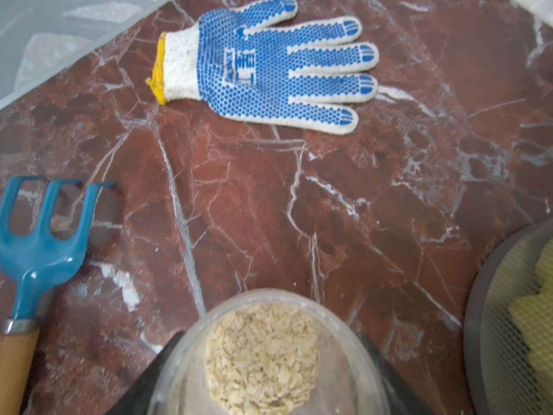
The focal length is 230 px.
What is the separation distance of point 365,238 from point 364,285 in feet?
0.113

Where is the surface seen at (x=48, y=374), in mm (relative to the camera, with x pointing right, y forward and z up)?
(-172, 168, -117)

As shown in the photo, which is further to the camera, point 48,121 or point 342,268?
point 48,121

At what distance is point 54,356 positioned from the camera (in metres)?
0.171

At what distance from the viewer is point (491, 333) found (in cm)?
16.3

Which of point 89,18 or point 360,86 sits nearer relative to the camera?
point 360,86

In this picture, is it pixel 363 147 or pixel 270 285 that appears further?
pixel 363 147

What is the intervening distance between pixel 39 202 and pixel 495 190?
0.399m

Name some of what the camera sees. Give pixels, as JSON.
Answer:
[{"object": "oatmeal", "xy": [262, 356]}]

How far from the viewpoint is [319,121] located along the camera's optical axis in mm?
217

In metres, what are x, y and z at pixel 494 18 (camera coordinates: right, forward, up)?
(0.229, 0.256, 0.185)

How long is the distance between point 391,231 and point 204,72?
21.4 cm

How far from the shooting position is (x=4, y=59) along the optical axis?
25.9 centimetres

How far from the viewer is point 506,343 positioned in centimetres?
15.8

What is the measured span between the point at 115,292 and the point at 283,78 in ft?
0.761

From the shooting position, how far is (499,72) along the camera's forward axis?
0.785ft

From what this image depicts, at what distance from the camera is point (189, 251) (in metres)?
0.191

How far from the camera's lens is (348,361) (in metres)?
0.080
